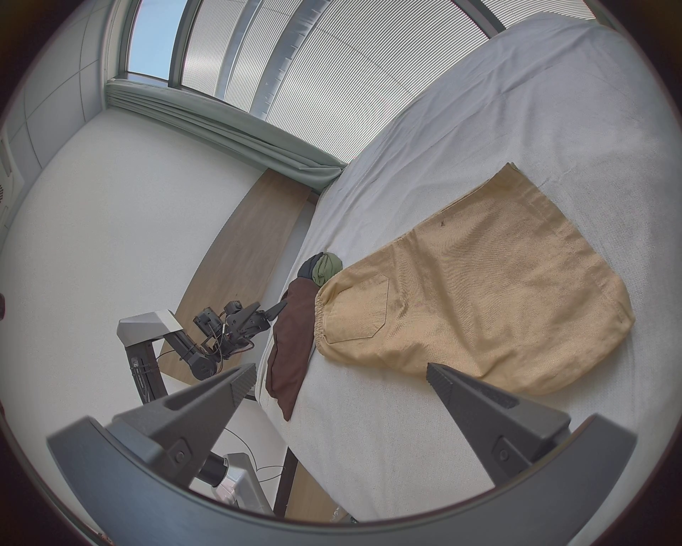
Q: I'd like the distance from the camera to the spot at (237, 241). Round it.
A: about 99 cm
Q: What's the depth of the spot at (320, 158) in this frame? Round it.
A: about 116 cm
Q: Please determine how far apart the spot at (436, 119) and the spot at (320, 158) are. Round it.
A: about 92 cm
